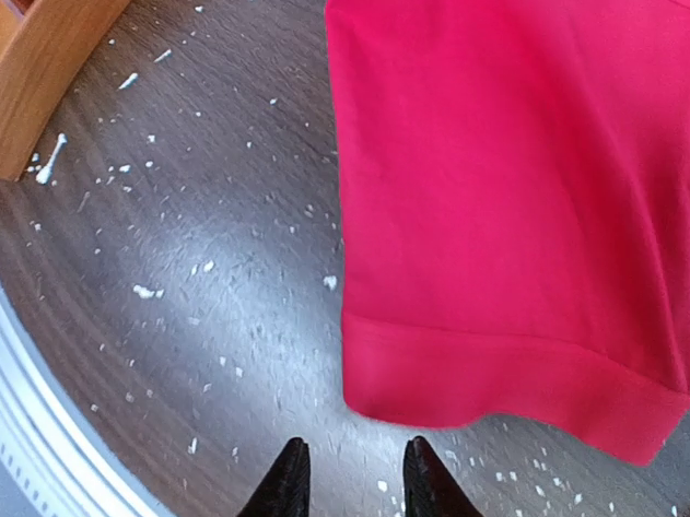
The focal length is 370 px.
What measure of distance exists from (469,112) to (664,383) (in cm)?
14.2

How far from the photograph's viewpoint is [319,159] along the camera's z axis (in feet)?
0.447

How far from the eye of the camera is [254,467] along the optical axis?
0.143m

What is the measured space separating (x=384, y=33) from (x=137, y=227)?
0.135 metres

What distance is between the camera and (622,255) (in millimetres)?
118

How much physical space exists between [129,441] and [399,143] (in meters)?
0.190

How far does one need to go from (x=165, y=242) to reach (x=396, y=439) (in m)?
0.125

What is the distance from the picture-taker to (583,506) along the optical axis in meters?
0.120

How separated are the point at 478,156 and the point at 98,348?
7.60 inches

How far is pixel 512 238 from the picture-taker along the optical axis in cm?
12.6

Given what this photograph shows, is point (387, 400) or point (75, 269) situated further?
point (75, 269)

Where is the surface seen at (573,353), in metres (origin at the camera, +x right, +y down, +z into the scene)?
(0.088, 0.037, 0.121)

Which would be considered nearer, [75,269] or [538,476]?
[538,476]

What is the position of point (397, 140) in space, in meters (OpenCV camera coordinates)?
(0.019, -0.043, 0.131)

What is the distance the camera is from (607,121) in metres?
0.116

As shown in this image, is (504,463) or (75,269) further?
(75,269)

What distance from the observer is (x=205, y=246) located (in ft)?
0.473

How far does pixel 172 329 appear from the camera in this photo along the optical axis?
14.7 cm

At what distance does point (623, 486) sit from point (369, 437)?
0.128 metres

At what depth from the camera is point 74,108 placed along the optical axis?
0.157m

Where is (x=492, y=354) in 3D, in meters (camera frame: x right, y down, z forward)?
(0.054, 0.035, 0.126)
